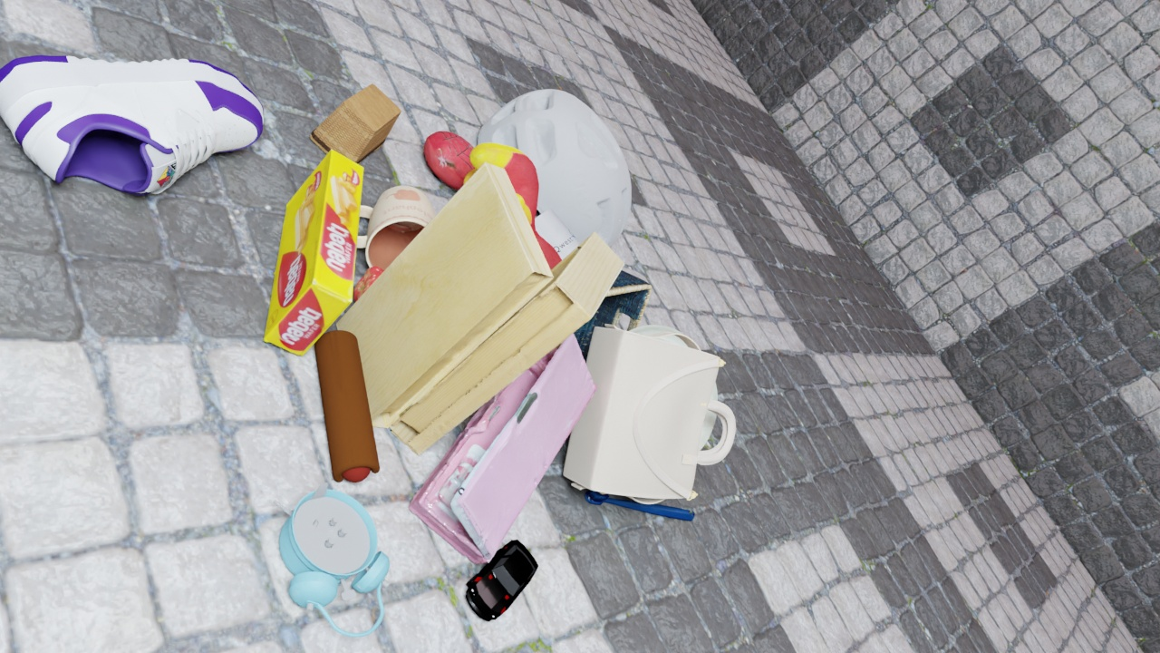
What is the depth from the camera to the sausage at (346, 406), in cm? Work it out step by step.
Edges: (334, 330), (357, 482)
Actual size parallel to the image plane ~ 13.9 cm
Size in the image = sqrt((357 - 334)**2 + (482 - 330)**2) = 154 px
Focal length ~ 830 px
Distance from the camera = focal length * actual size / size in the image = 830 * 13.9 / 154 = 74.9 cm
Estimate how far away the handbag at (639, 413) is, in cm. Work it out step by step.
Edges: (652, 332), (652, 503)
Actual size parallel to the image plane ~ 19.4 cm
Size in the image = 503 - 332 = 171 px
Distance from the camera = focal length * actual size / size in the image = 830 * 19.4 / 171 = 94.2 cm
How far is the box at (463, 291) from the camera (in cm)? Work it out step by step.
Edges: (596, 235), (402, 443)
Actual size parallel to the image plane ~ 26.5 cm
Size in the image = sqrt((596 - 402)**2 + (443 - 235)**2) = 284 px
Distance from the camera = focal length * actual size / size in the image = 830 * 26.5 / 284 = 77.4 cm
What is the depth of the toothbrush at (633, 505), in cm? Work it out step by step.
Edges: (585, 496), (694, 517)
Actual size parallel to the image plane ~ 13.4 cm
Size in the image = sqrt((694 - 585)**2 + (517 - 496)**2) = 111 px
Distance from the camera = focal length * actual size / size in the image = 830 * 13.4 / 111 = 100.2 cm
